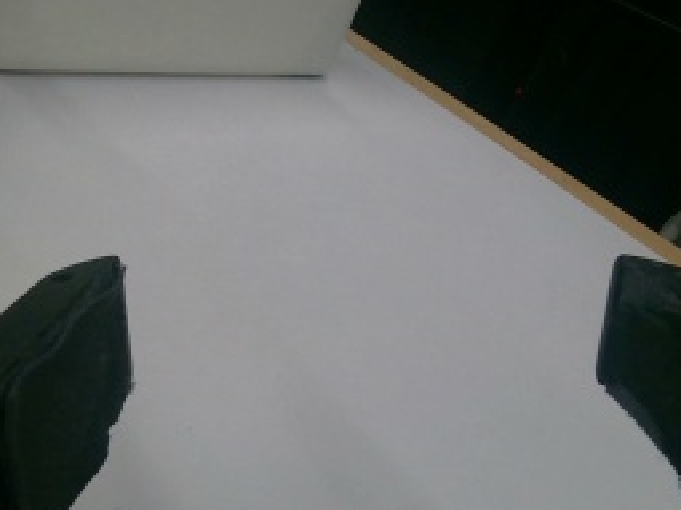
So which is further, the surface at 431,204 or the surface at 284,420? Answer in a sentence. Answer: The farther one is the surface at 431,204.
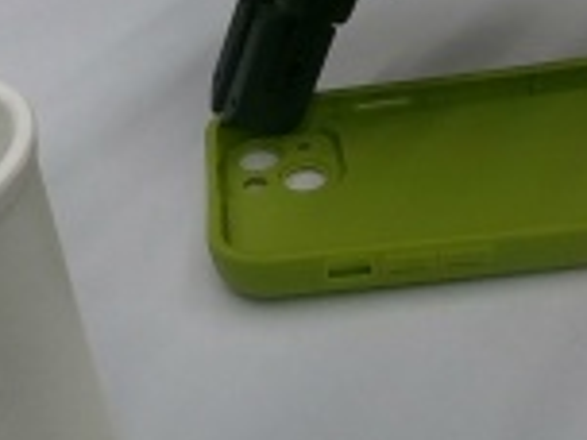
So which is further, the surface at 90,137 or the surface at 13,275? Answer in a sentence. Answer: The farther one is the surface at 90,137.
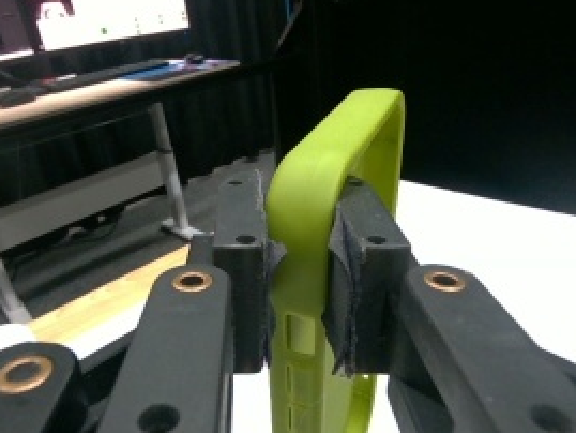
So which is further, the surface at 418,73 or the surface at 243,151? Answer in a sentence. Answer: The farther one is the surface at 243,151.
